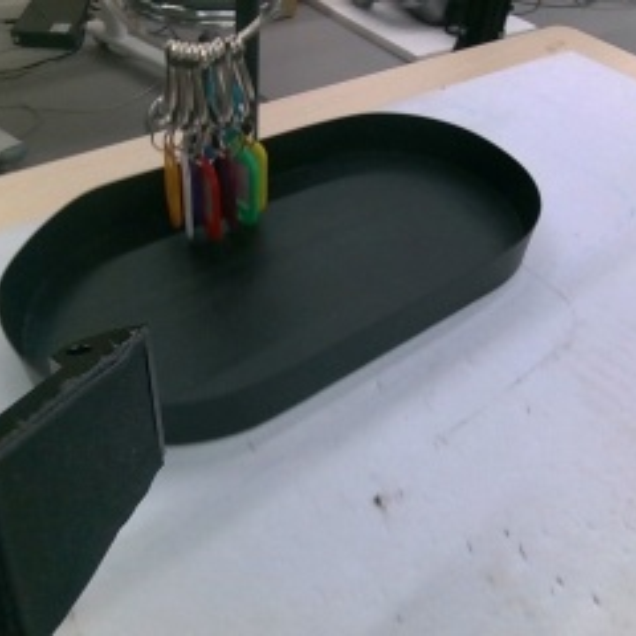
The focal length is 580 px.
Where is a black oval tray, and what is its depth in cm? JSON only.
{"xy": [478, 239], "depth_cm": 35.2}
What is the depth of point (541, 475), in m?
0.246
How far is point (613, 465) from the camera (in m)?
0.253
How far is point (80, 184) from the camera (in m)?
0.374
